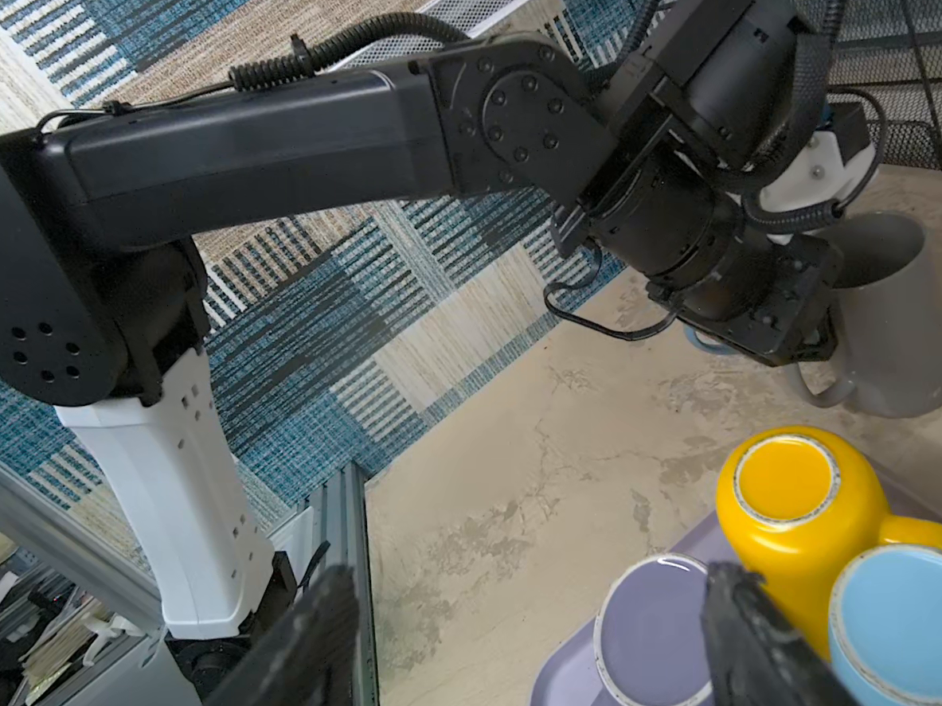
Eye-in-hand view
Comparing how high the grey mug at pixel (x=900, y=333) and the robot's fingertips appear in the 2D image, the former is higher.
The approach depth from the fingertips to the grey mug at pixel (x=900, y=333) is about 9 inches.
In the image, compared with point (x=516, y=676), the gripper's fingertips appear higher.
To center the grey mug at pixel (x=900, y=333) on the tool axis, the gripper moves 9 inches right and 3 inches down.
